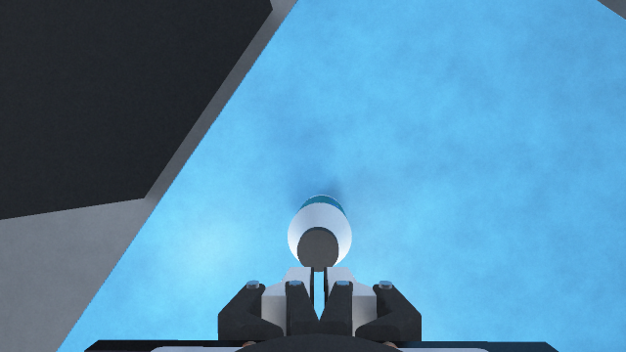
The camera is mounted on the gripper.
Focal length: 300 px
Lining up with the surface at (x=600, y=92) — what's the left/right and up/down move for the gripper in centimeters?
32.6 centimetres right and 14.9 centimetres up, roughly.
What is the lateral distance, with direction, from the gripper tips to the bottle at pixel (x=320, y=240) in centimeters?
Close to 0.1 centimetres right.
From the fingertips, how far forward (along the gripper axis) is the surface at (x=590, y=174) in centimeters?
Around 22.4 centimetres to go.
